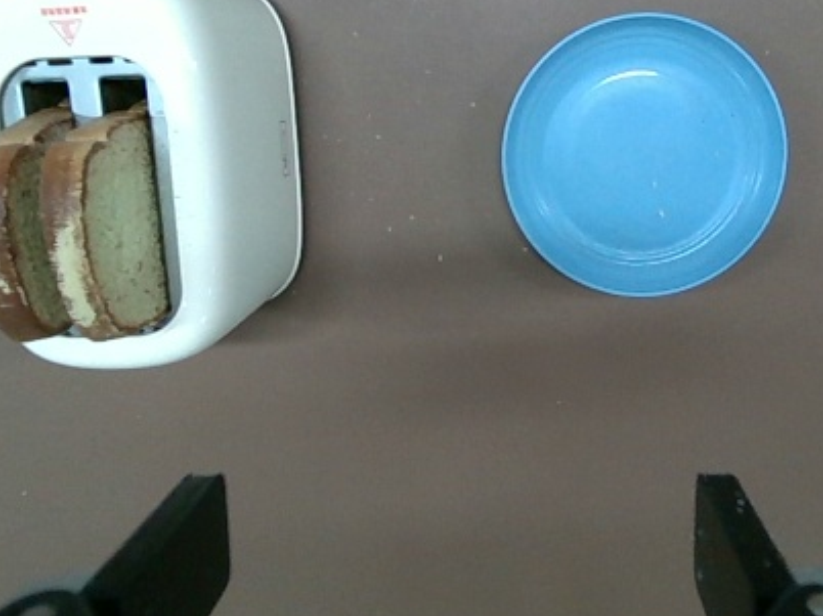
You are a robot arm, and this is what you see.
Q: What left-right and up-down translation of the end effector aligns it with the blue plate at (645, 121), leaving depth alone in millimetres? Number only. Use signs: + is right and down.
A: [+102, -76]
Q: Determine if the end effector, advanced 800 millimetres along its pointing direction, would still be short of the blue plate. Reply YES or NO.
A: NO
